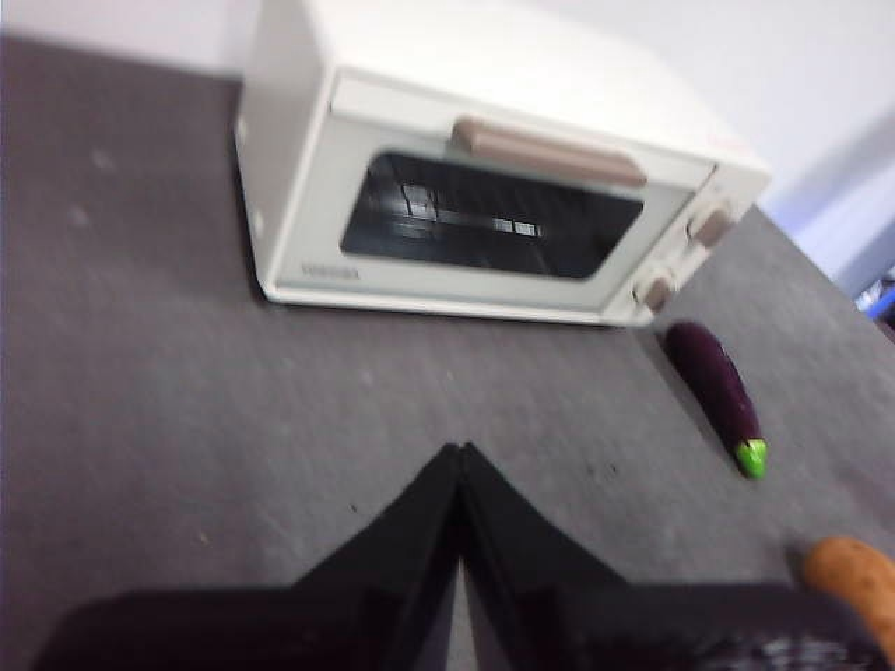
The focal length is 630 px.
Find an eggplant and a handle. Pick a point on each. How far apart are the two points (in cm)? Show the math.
Eggplant: at (694, 350), depth ≈ 60.4 cm
Handle: at (485, 140), depth ≈ 35.7 cm
Offset across the image ≈ 24.2 cm
Depth offset = 60.4 - 35.7 = 24.7 cm
Total distance = sqrt(offset across the image^2 + depth offset^2) = sqrt(24.2^2 + 24.7^2) = 34.6 cm
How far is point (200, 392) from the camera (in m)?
0.392
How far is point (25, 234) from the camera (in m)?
0.422
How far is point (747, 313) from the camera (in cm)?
76.1
